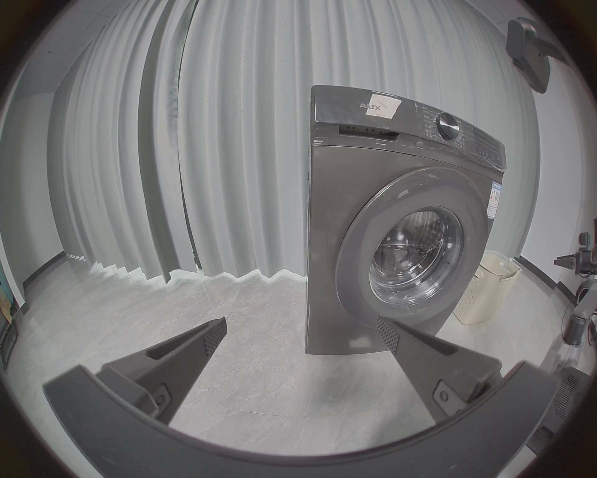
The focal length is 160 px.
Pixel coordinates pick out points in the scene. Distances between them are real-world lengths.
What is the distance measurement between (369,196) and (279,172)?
0.609 metres

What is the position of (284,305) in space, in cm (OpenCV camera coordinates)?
(-7.0, 36.3, 83.9)

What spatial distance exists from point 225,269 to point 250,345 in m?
0.589

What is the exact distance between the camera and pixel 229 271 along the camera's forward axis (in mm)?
1051

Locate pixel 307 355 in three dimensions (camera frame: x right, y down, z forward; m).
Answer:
(0.044, 0.479, 0.574)

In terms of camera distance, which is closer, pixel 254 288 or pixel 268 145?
pixel 268 145

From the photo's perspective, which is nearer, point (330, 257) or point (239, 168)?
point (330, 257)

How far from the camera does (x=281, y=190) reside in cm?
84.5

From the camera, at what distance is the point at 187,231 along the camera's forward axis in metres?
0.898

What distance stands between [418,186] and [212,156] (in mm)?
906

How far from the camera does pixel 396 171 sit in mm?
282

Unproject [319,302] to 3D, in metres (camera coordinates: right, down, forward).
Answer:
(0.063, 0.178, 0.431)

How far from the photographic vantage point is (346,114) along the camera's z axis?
24.0cm

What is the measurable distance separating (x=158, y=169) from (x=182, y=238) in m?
0.452

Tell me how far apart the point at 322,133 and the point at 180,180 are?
88.4 centimetres

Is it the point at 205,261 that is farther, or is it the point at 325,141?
the point at 205,261

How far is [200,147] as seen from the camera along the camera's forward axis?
0.731 meters

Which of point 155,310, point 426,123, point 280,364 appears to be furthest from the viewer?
point 155,310

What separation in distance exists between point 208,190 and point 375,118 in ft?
2.933

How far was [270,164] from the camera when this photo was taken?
0.800 meters

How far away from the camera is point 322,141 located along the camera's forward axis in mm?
271

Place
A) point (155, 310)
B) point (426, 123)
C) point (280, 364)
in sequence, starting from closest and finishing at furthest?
point (426, 123) → point (280, 364) → point (155, 310)

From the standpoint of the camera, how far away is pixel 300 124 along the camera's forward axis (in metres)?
0.685
